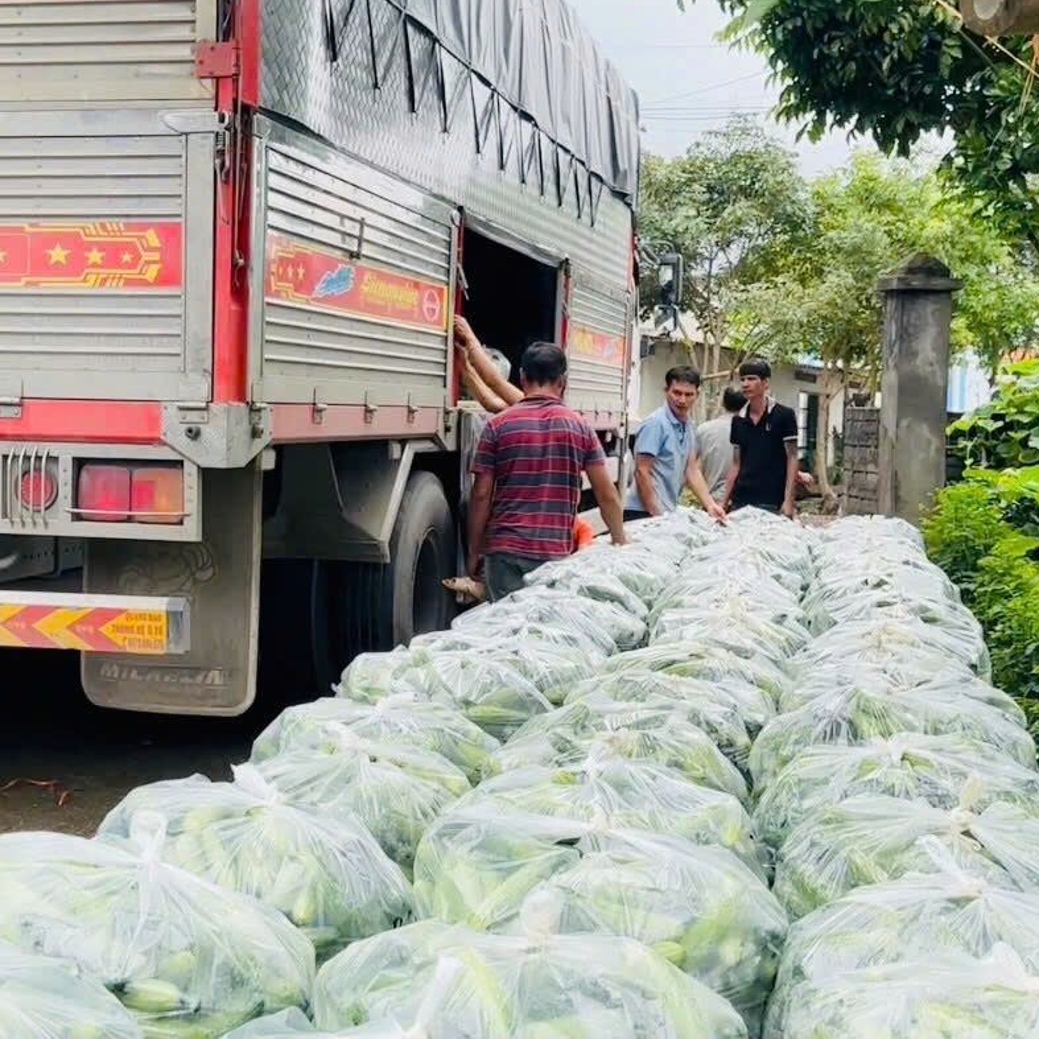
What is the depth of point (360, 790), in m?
2.590
